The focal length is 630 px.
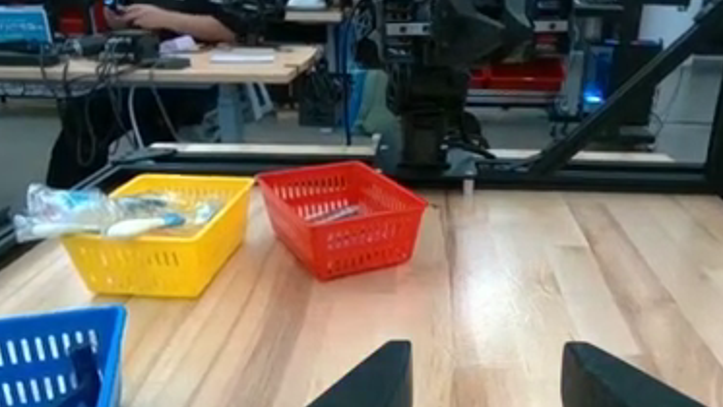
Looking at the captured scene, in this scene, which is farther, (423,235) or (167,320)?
(423,235)

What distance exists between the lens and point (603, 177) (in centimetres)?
74.6

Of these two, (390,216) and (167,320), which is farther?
(390,216)

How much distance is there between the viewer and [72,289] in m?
0.533

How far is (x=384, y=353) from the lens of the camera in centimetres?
9.9

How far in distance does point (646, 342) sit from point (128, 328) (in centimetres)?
37.7

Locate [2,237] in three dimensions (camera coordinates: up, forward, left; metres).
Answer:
(-0.032, 0.593, 0.316)

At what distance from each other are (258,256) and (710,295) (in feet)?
1.297

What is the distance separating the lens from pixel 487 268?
0.548m

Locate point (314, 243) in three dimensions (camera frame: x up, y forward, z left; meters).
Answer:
(-0.033, 0.509, 0.036)

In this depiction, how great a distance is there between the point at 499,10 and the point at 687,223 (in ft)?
1.008

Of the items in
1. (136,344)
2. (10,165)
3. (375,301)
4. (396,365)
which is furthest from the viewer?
(10,165)

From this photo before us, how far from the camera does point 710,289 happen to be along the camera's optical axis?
50.3 centimetres

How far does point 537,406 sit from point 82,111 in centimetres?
251.5

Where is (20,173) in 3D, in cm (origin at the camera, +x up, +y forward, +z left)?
(14.1, 345.4, 173.6)

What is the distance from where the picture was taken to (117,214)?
510 mm

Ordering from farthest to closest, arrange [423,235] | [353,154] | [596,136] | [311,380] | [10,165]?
[10,165]
[353,154]
[596,136]
[423,235]
[311,380]

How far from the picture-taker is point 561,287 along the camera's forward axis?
0.512 meters

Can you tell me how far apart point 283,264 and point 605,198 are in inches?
15.46

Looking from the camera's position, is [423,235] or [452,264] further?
[423,235]

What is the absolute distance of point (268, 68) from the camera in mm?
2037

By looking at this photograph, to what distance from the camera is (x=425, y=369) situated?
1.342 feet

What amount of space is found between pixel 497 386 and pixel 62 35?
2.551m
